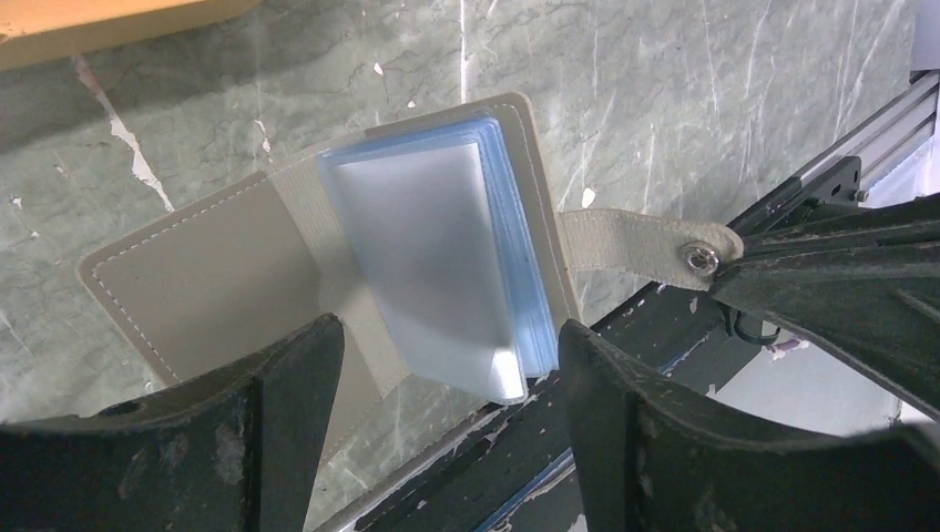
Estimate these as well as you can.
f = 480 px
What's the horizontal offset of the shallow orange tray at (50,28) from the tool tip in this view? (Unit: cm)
Left: 7.8 cm.
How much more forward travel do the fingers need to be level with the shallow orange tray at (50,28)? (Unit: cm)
1.6 cm.
